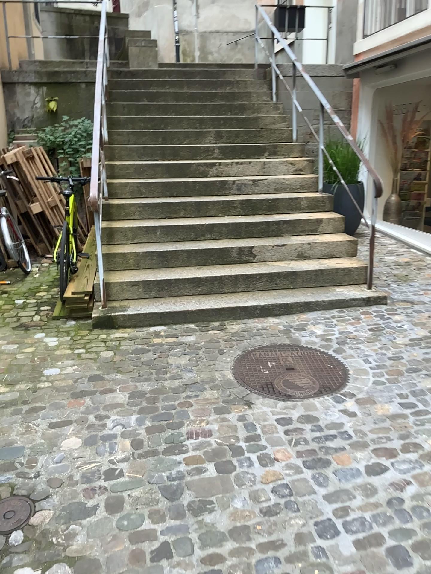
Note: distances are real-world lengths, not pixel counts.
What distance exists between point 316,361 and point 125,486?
5.02 ft

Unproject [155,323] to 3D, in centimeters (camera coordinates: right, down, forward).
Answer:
(-46, 32, 367)

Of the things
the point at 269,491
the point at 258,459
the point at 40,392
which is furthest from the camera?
the point at 40,392

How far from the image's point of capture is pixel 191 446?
2.30 m

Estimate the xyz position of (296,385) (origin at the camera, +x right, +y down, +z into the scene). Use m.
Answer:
(0.48, 0.62, 2.83)

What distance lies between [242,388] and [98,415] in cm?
84

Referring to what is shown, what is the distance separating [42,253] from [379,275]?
3289 mm

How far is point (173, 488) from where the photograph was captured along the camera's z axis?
2.04 metres

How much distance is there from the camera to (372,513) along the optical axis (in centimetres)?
188

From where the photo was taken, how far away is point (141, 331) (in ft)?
11.6

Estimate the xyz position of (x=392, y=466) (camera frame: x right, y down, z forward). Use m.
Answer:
(0.79, 0.83, 2.12)

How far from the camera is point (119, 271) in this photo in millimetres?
4105

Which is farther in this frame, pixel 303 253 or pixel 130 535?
pixel 303 253

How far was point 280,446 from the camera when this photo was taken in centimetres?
229

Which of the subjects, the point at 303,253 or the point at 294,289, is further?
the point at 303,253

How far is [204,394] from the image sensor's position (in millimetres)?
2758

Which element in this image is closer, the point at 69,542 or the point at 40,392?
the point at 69,542

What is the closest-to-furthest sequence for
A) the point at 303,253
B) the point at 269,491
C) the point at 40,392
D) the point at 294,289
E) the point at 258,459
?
the point at 269,491
the point at 258,459
the point at 40,392
the point at 294,289
the point at 303,253

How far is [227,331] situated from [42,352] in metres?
1.30

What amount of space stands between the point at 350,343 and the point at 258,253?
1.38m

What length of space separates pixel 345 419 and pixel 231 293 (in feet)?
5.49

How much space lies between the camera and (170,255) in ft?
14.1

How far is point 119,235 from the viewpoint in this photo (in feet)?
14.5
